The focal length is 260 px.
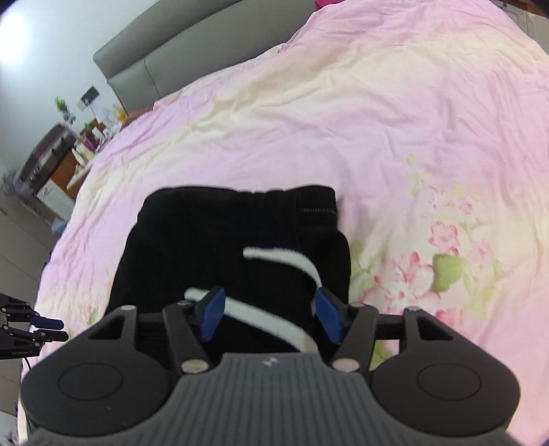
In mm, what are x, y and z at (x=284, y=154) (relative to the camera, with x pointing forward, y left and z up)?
(436, -21, 134)

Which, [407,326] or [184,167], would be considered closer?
[407,326]

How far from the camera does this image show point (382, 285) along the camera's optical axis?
0.24 metres

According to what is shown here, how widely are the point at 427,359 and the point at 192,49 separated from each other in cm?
129.6

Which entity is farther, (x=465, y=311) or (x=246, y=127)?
(x=246, y=127)

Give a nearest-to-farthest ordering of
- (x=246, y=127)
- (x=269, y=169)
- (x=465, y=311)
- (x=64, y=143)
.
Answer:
(x=465, y=311)
(x=269, y=169)
(x=246, y=127)
(x=64, y=143)

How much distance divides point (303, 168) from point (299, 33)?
1.820 ft

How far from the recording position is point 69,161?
1.51 m

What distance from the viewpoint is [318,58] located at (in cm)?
50.2

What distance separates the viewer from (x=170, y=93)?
3.555 feet

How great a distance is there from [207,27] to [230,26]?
4.55 inches

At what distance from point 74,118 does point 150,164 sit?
5.250ft

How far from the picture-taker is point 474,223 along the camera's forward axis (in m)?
0.21

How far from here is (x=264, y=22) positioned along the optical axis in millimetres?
783

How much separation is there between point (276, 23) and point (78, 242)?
1079mm

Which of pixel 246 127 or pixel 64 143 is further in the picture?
pixel 64 143

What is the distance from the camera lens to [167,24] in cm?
85.2

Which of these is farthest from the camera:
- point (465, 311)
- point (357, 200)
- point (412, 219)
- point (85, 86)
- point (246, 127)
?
point (85, 86)

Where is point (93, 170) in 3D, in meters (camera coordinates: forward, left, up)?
(0.868, 0.760, 0.256)

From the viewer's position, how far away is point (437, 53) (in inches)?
14.25

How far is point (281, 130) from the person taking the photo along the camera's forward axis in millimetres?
470

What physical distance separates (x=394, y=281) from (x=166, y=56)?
1.33m

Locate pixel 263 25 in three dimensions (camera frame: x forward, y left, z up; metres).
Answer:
(0.790, 0.036, 0.834)
